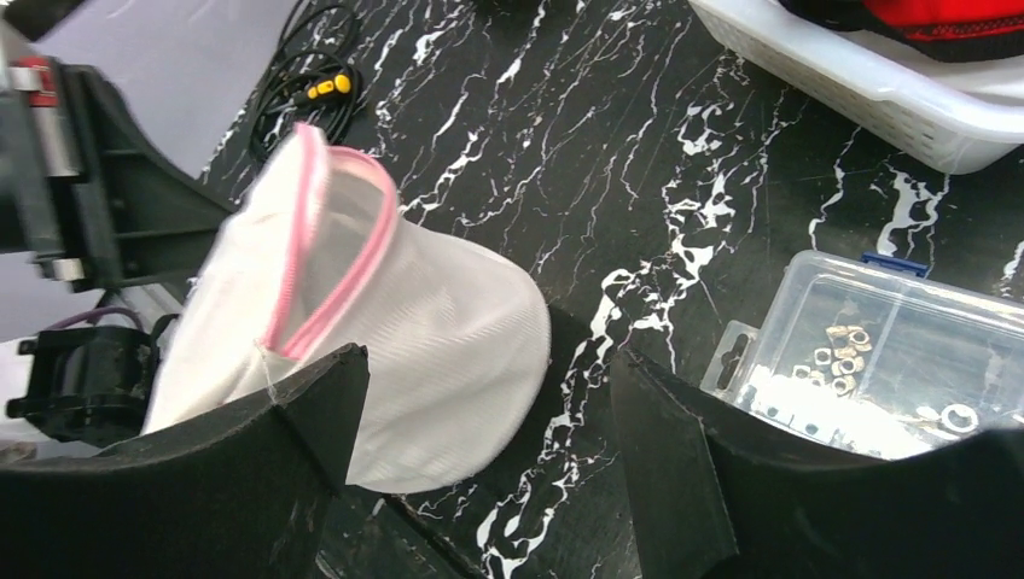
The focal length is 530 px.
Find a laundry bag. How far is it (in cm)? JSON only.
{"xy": [325, 276], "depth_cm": 18.8}
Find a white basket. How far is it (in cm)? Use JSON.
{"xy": [932, 107], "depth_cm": 20.1}
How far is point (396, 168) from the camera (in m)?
0.490
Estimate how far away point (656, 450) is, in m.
0.102
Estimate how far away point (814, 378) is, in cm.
27.5
